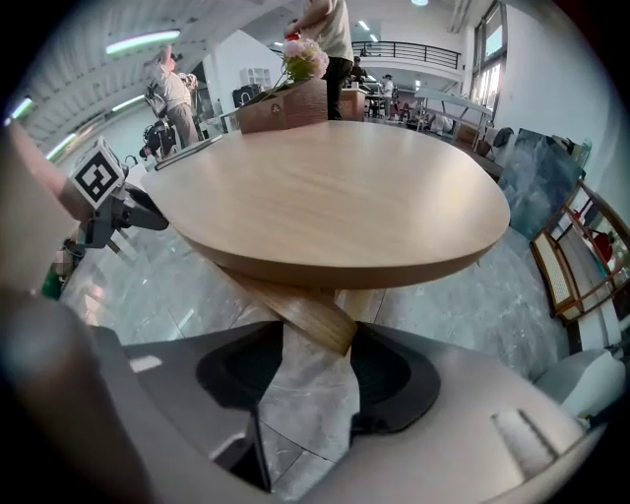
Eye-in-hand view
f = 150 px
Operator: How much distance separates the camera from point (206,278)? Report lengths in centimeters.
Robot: About 55.3 cm.
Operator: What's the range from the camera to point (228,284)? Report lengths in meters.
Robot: It's 0.530 m away.
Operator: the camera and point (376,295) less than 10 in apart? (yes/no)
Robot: No
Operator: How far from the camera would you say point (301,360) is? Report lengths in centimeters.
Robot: 35.7 cm from the camera.
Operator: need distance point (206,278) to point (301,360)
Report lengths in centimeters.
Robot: It's about 52.0 cm.
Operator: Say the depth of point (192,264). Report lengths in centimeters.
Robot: It's 60.6 cm away.
